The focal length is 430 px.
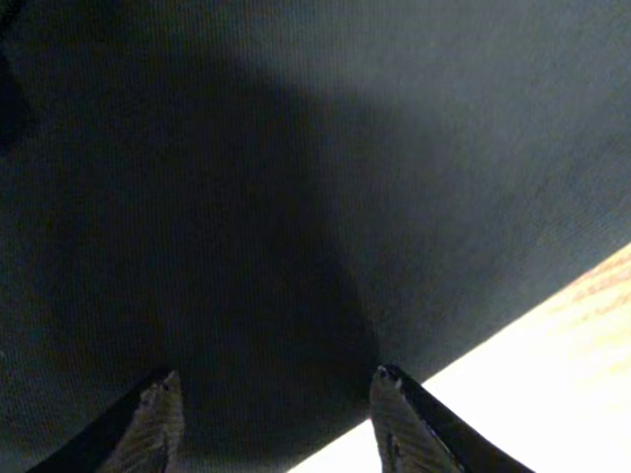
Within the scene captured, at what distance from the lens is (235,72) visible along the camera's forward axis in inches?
3.77

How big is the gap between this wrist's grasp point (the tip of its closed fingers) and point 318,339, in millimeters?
16

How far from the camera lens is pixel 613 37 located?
10.6cm

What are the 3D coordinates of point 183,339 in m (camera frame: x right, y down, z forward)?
(-0.032, 0.025, 0.099)

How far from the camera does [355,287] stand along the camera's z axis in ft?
0.34

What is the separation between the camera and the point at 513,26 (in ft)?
0.34

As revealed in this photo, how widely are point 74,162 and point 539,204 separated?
0.359 ft

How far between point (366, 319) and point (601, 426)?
70 millimetres

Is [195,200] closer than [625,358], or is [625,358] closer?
[195,200]

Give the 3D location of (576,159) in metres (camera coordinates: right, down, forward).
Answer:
(0.062, -0.018, 0.107)

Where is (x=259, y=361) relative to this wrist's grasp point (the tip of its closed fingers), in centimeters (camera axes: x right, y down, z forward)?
(-0.4, -0.4, 0.7)

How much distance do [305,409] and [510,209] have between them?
0.226 feet

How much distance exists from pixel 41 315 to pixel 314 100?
81 millimetres

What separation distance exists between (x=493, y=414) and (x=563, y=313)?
32 millimetres

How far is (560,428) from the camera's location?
11.7cm

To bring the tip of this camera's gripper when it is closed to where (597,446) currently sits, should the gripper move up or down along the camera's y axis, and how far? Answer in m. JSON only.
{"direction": "down", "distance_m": 0.021}

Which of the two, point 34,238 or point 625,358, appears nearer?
point 34,238

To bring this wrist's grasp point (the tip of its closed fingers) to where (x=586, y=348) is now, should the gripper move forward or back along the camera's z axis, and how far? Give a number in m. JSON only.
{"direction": "forward", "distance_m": 0.021}

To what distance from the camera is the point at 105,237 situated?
94mm

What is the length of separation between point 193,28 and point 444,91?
0.06 meters

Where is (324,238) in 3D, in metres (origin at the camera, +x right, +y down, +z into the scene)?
(0.002, 0.000, 0.100)

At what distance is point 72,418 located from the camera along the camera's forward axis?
9.7 centimetres

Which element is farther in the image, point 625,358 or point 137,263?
point 625,358

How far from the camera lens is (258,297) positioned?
100mm

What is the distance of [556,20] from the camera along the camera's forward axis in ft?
0.34
